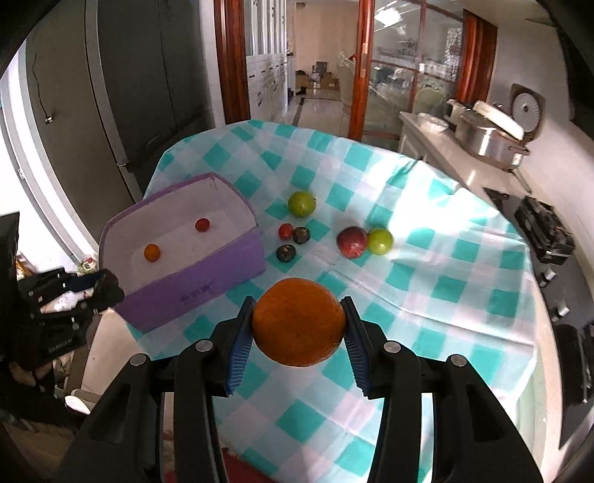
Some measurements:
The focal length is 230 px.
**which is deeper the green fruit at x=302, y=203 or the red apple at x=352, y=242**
green fruit

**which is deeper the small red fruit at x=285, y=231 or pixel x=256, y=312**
small red fruit at x=285, y=231

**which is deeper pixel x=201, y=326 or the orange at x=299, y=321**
pixel x=201, y=326

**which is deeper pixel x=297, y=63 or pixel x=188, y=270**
pixel x=297, y=63

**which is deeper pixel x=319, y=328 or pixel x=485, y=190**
pixel x=485, y=190

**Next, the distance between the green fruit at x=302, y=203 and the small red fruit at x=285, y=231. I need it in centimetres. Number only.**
8.4

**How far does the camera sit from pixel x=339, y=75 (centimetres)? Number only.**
190.3

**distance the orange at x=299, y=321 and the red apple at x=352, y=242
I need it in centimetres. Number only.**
37.8

